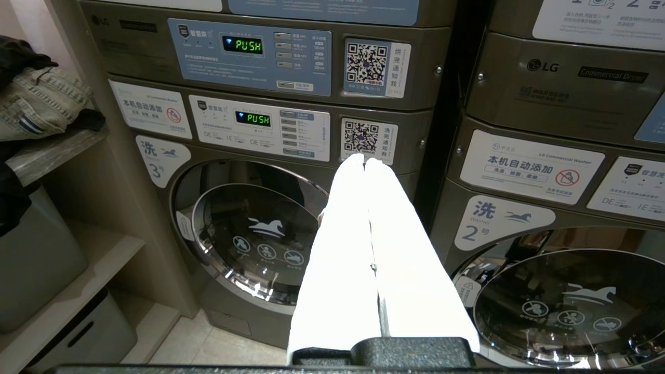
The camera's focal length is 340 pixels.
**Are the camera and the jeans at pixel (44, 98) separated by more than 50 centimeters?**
Yes

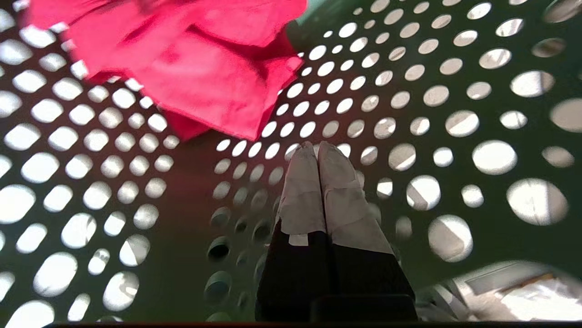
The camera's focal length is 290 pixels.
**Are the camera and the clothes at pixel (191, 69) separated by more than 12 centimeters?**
Yes

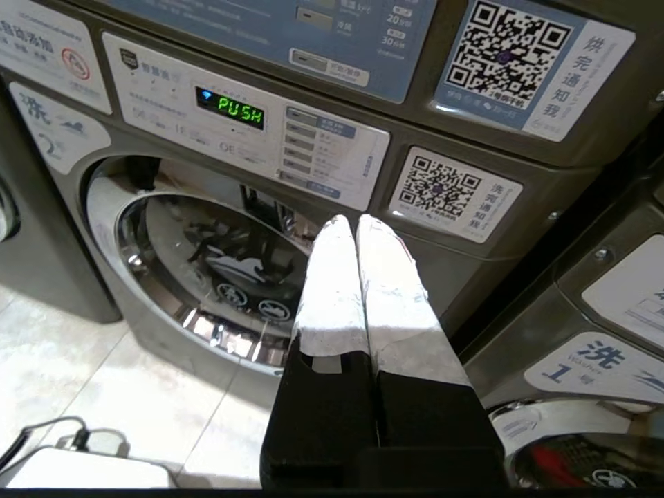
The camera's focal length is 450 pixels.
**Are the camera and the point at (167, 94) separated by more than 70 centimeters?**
No

